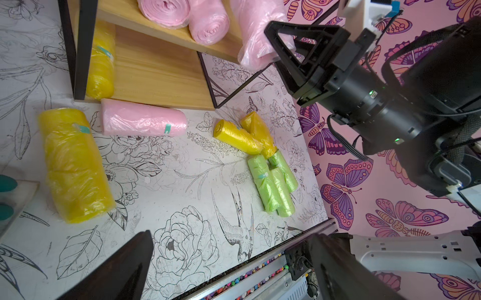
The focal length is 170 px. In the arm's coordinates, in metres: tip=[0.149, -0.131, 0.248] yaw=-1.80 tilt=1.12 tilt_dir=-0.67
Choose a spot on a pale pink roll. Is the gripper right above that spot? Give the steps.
Pale pink roll: at (127, 118)
Spot straight below the gripper: (129, 242)
Error right in the picture ≈ -0.054 m
Error up in the picture ≈ 0.168 m
Picture right, in the arm's axes = (cos(yaw), sin(yaw)) = (cos(-1.80), sin(-1.80)) = (-0.227, -0.974)
Picture up, in the arm's axes = (-sin(yaw), cos(yaw)) = (0.974, -0.227)
Move = error right × picture right + error up × picture up = -0.054 × (-0.227, -0.974) + 0.168 × (0.974, -0.227) = (0.176, 0.014) m
New position = tip + move = (0.149, -0.131) + (0.176, 0.014) = (0.325, -0.117) m
Distance to move = √(0.176² + 0.014²) = 0.177 m
Lined up (within 0.02 m)? 0.177 ≥ 0.02, so no
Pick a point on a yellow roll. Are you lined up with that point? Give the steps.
Yellow roll: at (77, 182)
Spot straight below the gripper: (129, 242)
Error right in the picture ≈ -0.082 m
Error up in the picture ≈ 0.061 m
Picture right, in the arm's axes = (cos(yaw), sin(yaw)) = (cos(-1.80), sin(-1.80)) = (-0.227, -0.974)
Picture up, in the arm's axes = (-sin(yaw), cos(yaw)) = (0.974, -0.227)
Move = error right × picture right + error up × picture up = -0.082 × (-0.227, -0.974) + 0.061 × (0.974, -0.227) = (0.078, 0.066) m
New position = tip + move = (0.149, -0.131) + (0.078, 0.066) = (0.227, -0.065) m
Distance to move = √(0.078² + 0.066²) = 0.102 m
Lined up (within 0.02 m)? 0.102 ≥ 0.02, so no
